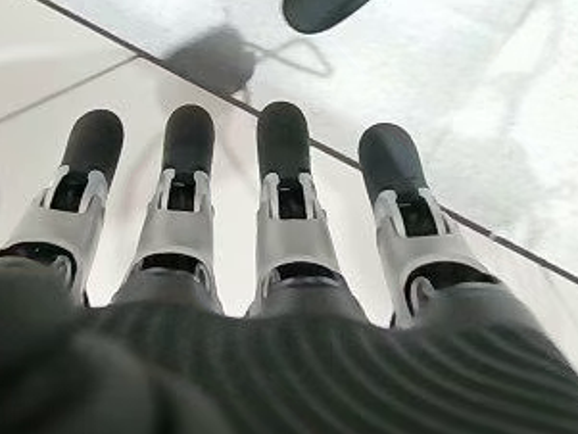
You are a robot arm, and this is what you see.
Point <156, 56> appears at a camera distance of 567 millimetres.
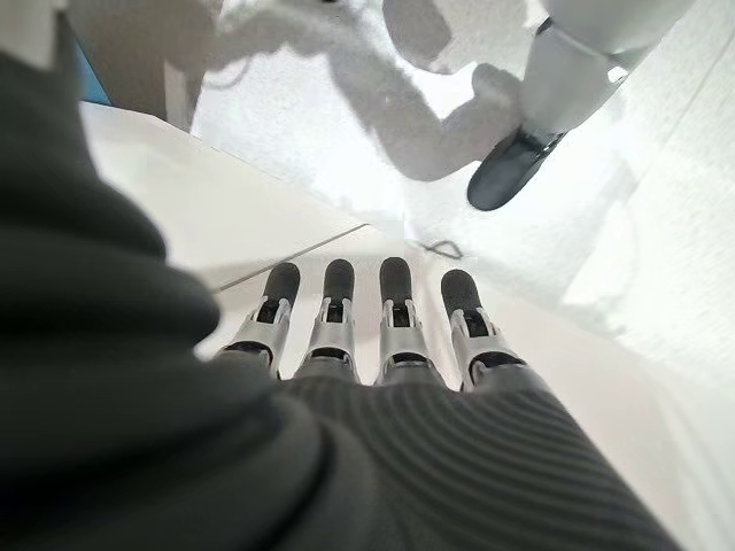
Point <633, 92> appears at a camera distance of 462 millimetres.
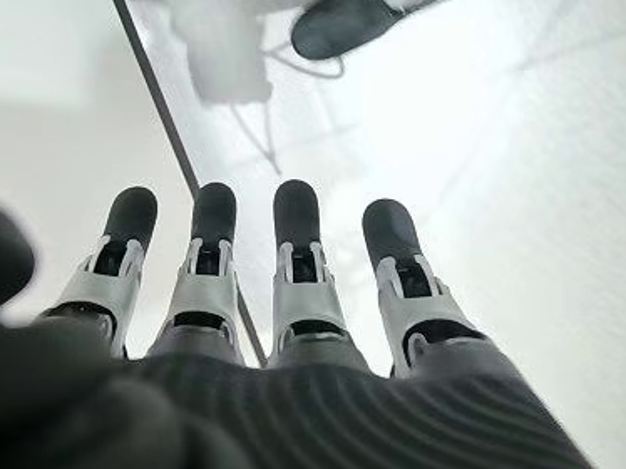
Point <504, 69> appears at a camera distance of 581 millimetres.
